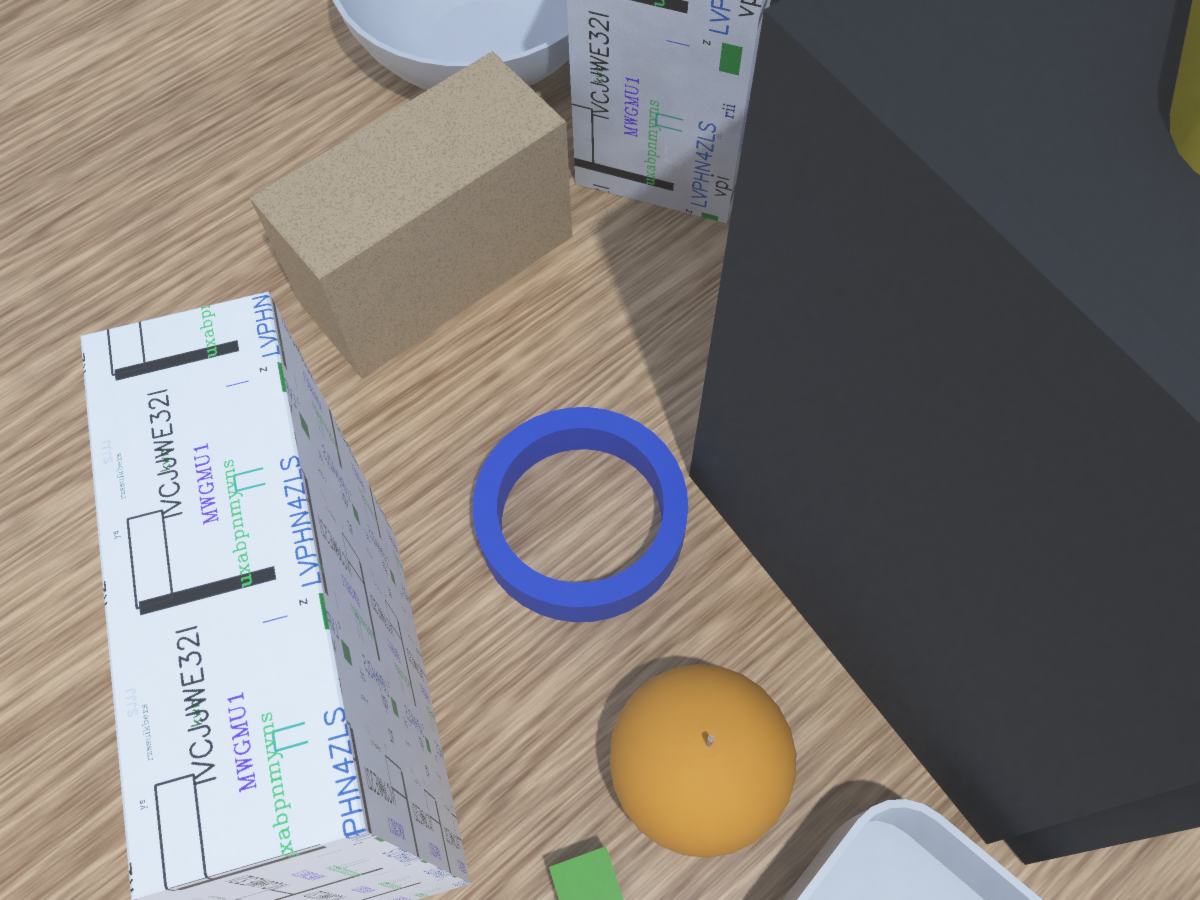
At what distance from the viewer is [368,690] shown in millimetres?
313

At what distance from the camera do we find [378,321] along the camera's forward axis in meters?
0.519

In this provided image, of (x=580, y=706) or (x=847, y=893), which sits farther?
(x=580, y=706)

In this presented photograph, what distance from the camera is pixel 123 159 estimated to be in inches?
23.96

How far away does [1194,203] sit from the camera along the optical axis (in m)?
0.239

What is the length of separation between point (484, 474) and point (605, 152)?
0.188 metres

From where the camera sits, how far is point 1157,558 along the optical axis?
0.251m

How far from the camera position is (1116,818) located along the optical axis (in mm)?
353

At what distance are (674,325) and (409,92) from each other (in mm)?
218

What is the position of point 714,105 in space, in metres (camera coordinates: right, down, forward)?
(0.054, -0.163, 0.510)

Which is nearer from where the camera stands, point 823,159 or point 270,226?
point 823,159

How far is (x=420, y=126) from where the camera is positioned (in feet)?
1.641

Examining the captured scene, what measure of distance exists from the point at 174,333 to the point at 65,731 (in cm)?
25.1

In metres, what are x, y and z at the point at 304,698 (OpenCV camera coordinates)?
(-0.073, 0.062, 0.269)

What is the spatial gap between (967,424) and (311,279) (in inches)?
12.08

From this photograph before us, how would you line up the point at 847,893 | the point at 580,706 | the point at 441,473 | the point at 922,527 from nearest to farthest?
the point at 922,527
the point at 847,893
the point at 580,706
the point at 441,473

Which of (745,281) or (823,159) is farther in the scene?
(745,281)

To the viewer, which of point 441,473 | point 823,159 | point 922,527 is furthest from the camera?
point 441,473

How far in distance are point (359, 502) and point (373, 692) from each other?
0.102 m

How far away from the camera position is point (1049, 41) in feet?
0.853

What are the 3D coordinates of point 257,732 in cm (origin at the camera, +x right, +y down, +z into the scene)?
(-8.4, 6.9, 26.5)

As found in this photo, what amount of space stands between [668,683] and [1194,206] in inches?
10.11

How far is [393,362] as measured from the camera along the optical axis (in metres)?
0.551
